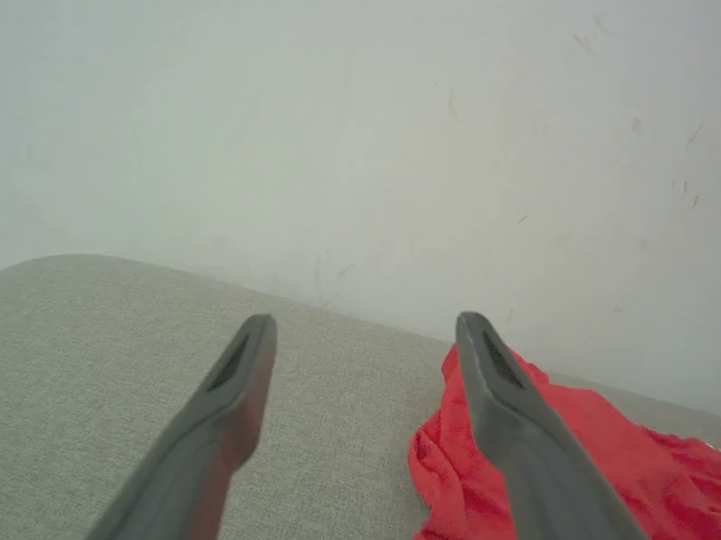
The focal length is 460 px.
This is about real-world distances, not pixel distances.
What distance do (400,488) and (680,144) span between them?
1.490 ft

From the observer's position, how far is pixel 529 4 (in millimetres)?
447

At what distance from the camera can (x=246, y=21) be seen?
50.4 centimetres

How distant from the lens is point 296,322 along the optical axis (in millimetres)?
453

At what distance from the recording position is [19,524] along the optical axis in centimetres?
22.4

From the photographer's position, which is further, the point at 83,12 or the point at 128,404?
the point at 83,12

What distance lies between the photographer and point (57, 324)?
38.3 centimetres

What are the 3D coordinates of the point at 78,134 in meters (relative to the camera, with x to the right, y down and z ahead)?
(-0.359, -0.173, 0.594)

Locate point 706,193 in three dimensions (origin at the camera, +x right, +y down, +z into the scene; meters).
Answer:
(0.379, -0.084, 0.481)

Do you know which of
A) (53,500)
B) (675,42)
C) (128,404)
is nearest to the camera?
(53,500)

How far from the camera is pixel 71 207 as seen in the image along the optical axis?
0.638 metres

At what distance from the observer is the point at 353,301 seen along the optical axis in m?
0.615

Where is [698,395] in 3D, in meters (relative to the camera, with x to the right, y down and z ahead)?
(0.436, 0.163, 0.571)

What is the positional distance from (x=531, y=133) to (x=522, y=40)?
9.5cm

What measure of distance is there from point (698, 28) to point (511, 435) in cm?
54.1

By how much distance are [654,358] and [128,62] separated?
0.738 m

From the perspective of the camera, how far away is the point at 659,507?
9.88 inches

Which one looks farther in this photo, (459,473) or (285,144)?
(285,144)

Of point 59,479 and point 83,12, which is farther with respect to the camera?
point 83,12

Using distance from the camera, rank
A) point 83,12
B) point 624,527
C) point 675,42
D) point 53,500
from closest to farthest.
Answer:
point 624,527, point 53,500, point 675,42, point 83,12

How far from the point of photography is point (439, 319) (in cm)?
60.0

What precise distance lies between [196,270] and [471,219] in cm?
37.2

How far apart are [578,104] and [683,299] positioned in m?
0.269
